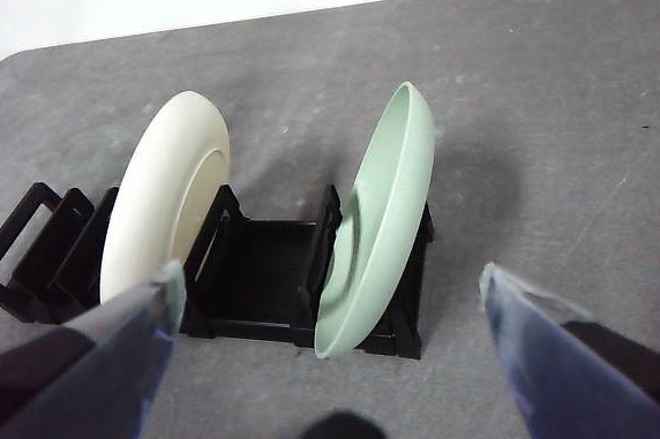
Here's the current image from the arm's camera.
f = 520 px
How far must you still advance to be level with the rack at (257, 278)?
Approximately 0.296 meters.
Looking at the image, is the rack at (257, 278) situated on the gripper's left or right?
Should be left.
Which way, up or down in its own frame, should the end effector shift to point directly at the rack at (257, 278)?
Go down.
